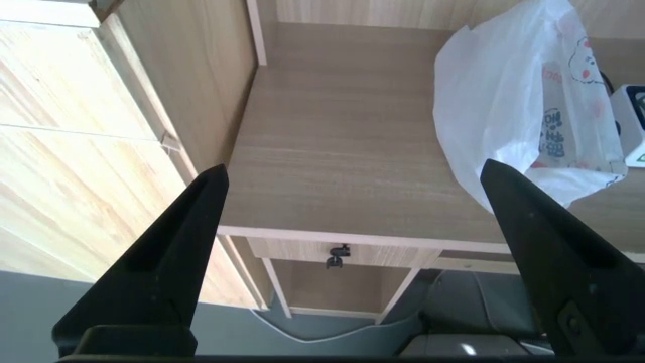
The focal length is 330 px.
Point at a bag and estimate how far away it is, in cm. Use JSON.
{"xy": [524, 91], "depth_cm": 37.5}
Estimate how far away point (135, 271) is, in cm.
8.0
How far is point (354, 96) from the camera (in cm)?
57.0
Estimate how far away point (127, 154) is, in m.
0.389
